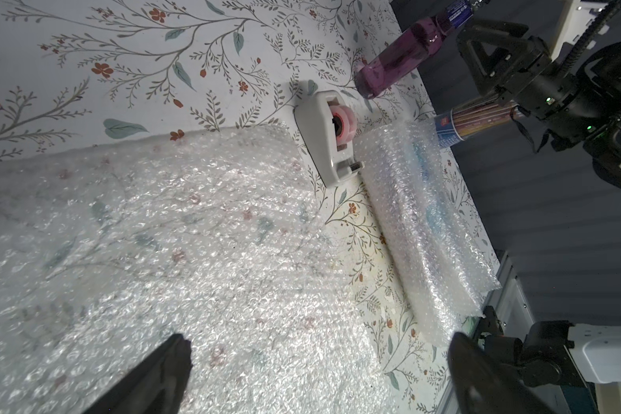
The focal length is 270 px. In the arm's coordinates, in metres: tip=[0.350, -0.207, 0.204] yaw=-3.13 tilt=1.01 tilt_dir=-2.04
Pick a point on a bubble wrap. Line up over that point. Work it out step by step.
Bubble wrap: pixel (446, 277)
Going straight down, the gripper lands at: (192, 324)
Gap right in the picture ≈ 0.328 m
Gap up in the picture ≈ 0.051 m
Picture right, in the arm's axes = (cos(yaw), sin(yaw)) = (cos(-3.13), sin(-3.13)) = (-1.000, -0.012)
Picture up, in the arm's axes = (-sin(yaw), cos(yaw)) = (0.012, -1.000)
Move = gap right × picture right + gap up × picture up = 0.328 × (-1.000, -0.012) + 0.051 × (0.012, -1.000) = (-0.327, -0.055) m
Goal = tip + move = (0.350, -0.207) + (-0.327, -0.055) = (0.023, -0.262) m
Length of the move = √((-0.327)² + (-0.055)²) = 0.332 m
Lined up to begin with (within 0.02 m)? 0.332 ≥ 0.02, so no
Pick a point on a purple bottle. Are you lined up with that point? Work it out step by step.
Purple bottle: pixel (420, 41)
Going straight down, the gripper lands at: (192, 324)
Gap right in the picture ≈ 0.230 m
Gap up in the picture ≈ 0.352 m
Picture right, in the arm's axes = (cos(yaw), sin(yaw)) = (cos(-3.13), sin(-3.13)) = (-1.000, -0.012)
Picture up, in the arm's axes = (-sin(yaw), cos(yaw)) = (0.012, -1.000)
Move = gap right × picture right + gap up × picture up = 0.230 × (-1.000, -0.012) + 0.352 × (0.012, -1.000) = (-0.226, -0.355) m
Goal = tip + move = (0.350, -0.207) + (-0.226, -0.355) = (0.124, -0.562) m
Length of the move = √((-0.226)² + (-0.355)²) = 0.421 m
Lined up (within 0.02 m)? 0.421 ≥ 0.02, so no
